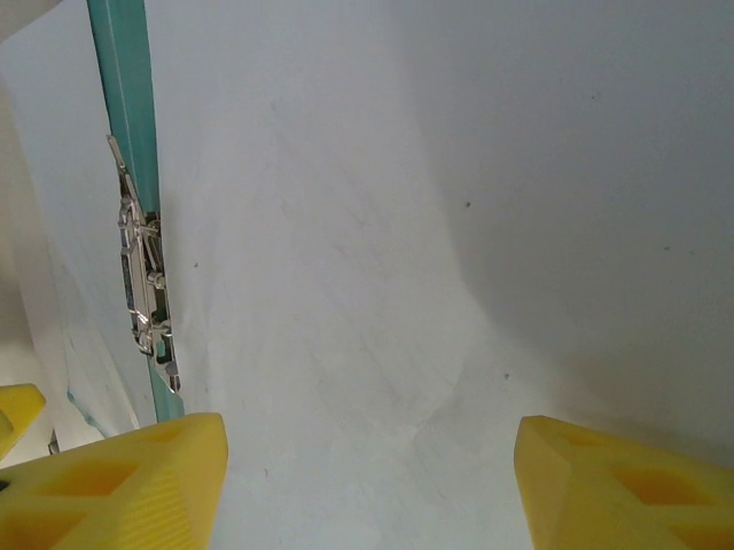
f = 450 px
**If the gripper slid straight sideways into the metal clip, which side of the metal clip, as the camera sees it, would take the hit, left or right?
1. left 2. right**
2. right

**A crop window starts centred on the image; to move it farther from the metal clip, should it slide right or left?
1. left 2. right**
2. right

